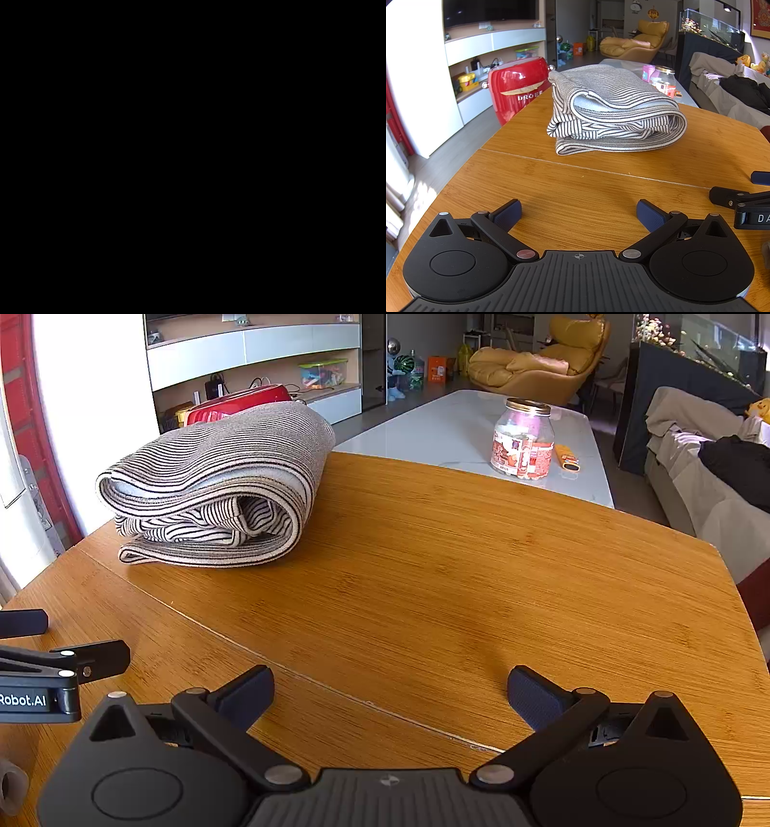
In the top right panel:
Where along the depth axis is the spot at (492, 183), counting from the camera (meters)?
Its depth is about 0.178 meters.
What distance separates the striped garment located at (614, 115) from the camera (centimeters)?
The camera is 18.5 centimeters from the striped garment located at (614, 115).
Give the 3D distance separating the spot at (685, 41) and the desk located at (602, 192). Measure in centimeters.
That's roughly 247.8 centimeters.
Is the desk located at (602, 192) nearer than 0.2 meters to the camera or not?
yes
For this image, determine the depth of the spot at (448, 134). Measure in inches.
46.7 inches, roughly.
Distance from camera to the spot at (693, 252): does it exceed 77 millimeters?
no
